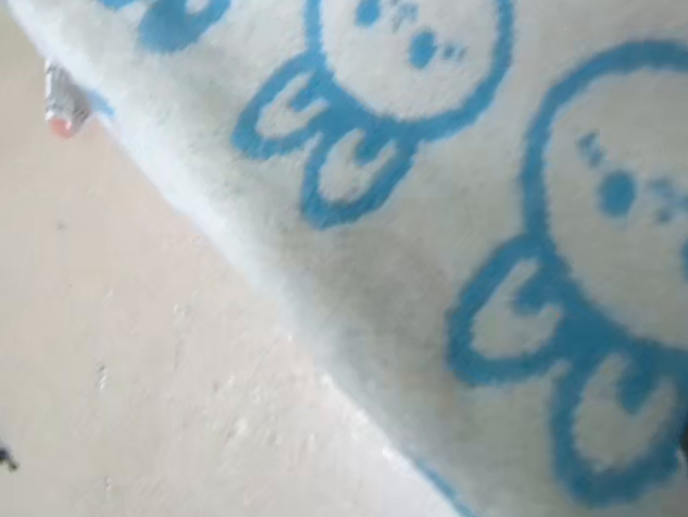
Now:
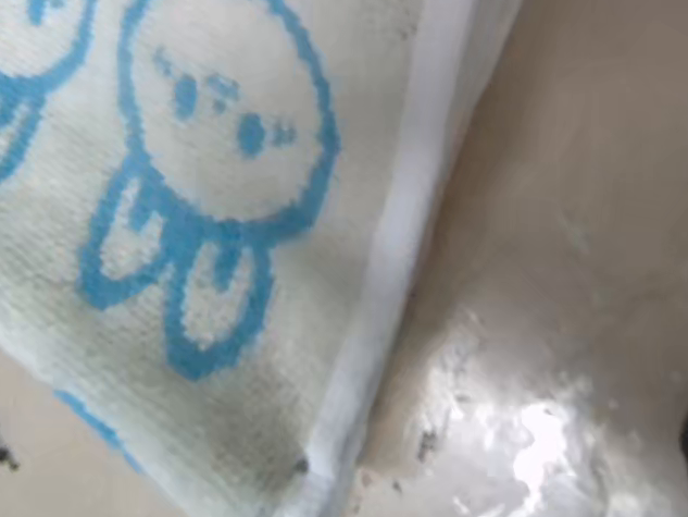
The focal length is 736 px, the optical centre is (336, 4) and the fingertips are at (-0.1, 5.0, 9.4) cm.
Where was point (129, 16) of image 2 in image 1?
[556, 91]
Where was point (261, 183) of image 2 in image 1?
out of view
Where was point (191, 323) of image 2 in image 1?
[585, 436]
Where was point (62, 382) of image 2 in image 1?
[428, 463]
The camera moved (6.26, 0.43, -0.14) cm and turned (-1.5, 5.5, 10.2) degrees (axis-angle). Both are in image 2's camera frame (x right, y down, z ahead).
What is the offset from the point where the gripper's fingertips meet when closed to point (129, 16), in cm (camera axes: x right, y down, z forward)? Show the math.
Same point in image 1: (556, 91)
Lens distortion: small
Corrected for the turn = (556, 91) rotated by (1.5, -5.5, -10.2) degrees = (491, 37)
Parallax in x = 491 − 129 = 362 px
Pixels from centre = 491 − 336 = 155 px
Depth = (focal length × move right − pixels from centre × move ahead) ÷ parallax = (736 × 6.26 − 155 × (-0.14)) ÷ 362 = (4607.36 − (-21.7)) ÷ 362 = 4629.06 ÷ 362 = 12.8 cm
Right of the camera = (x − centre x) × depth ÷ focal length = (129 − 336) × 12.8 ÷ 736 = -3.6 cm
Down from the camera = (y − centre y) × depth ÷ focal length = (16 − 4) × 12.8 ÷ 736 = 0.2 cm
Offset = (right, down, depth) − fingertips = (-3.6, 0.2, 12.8) − (-0.1, 5.0, 9.4) = (-3.5, -4.8, 3.4) cm
Between the fingers? no
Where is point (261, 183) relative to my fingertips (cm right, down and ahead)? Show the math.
Same point in image 1: out of view, so can't triangulate
Depth by eye ≈ 12.4 cm
Right of the camera ≈ -1.3 cm
Down from the camera ≈ 2.8 cm
Offset = (right, down, depth) − fingertips = (-1.3, 2.8, 12.4) − (-0.1, 5.0, 9.4) = (-1.2, -2.2, 3.0) cm
Between the fingers? no
